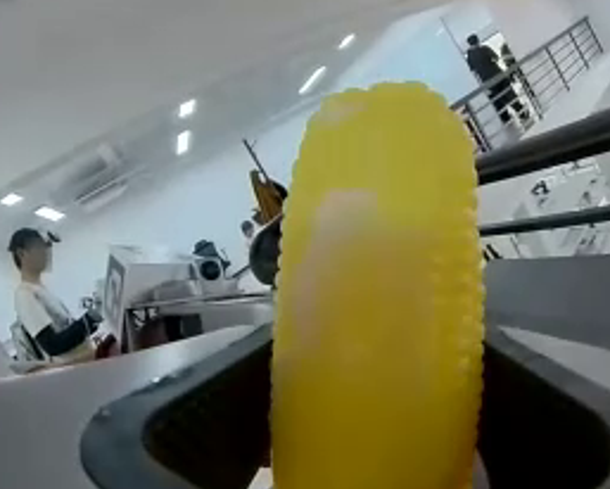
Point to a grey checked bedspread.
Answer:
can't see any grey checked bedspread
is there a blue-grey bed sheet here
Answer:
nope
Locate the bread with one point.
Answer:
not visible
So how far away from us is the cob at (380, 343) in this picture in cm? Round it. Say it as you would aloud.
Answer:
eight centimetres
